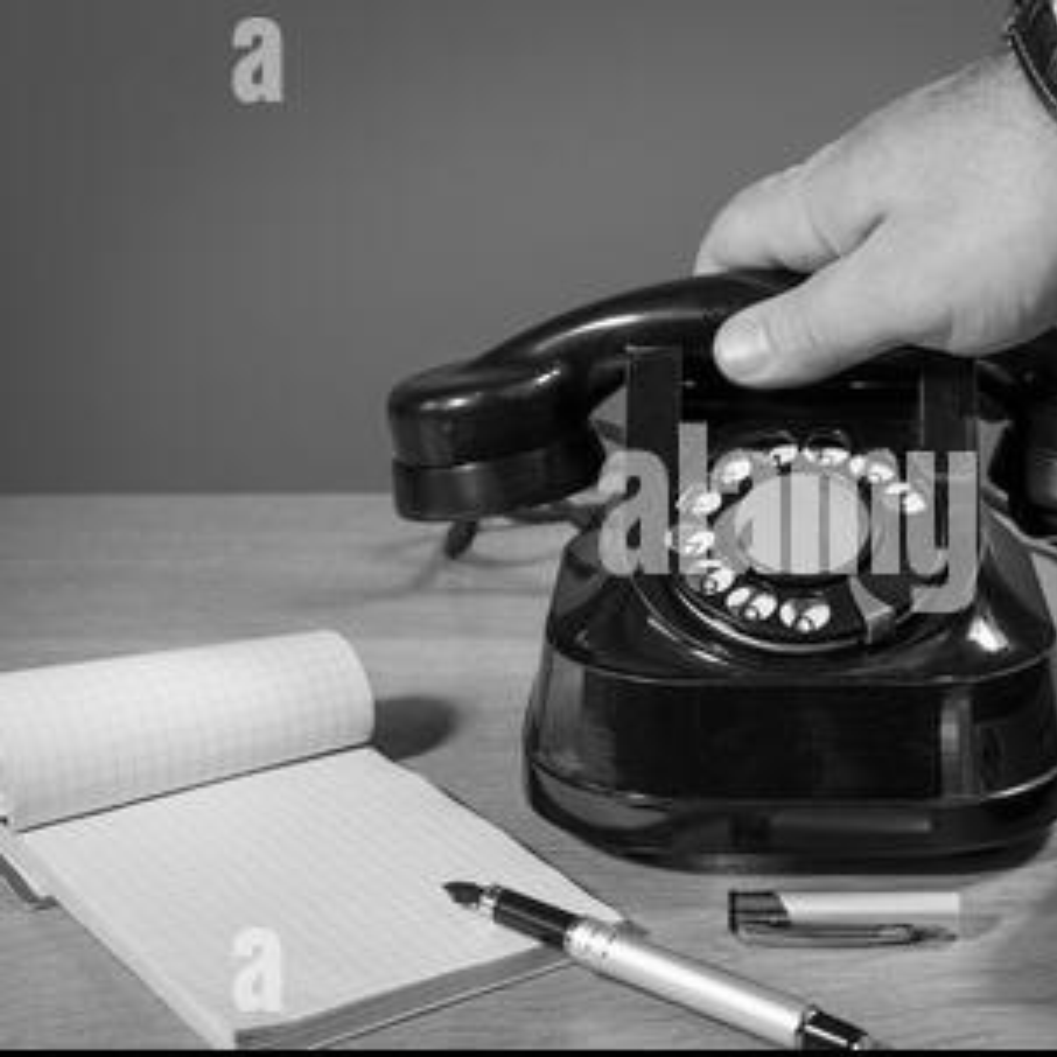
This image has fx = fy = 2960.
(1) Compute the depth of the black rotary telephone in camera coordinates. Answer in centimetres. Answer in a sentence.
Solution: The black rotary telephone sits about 83.4 cm away.
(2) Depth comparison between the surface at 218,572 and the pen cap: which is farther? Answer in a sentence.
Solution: The surface at 218,572 is farther.
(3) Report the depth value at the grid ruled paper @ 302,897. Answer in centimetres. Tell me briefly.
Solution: Roughly 78.4 cm from the viewpoint.
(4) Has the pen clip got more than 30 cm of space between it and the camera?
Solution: yes
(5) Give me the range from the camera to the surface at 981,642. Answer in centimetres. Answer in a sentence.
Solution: I'd estimate 82.1 cm.
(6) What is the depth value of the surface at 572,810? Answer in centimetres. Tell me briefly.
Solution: Roughly 82.4 cm.
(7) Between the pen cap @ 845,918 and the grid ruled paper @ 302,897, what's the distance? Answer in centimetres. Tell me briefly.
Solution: 14.4 cm or so.
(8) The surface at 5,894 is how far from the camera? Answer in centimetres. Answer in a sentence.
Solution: It's 80.2 cm away.
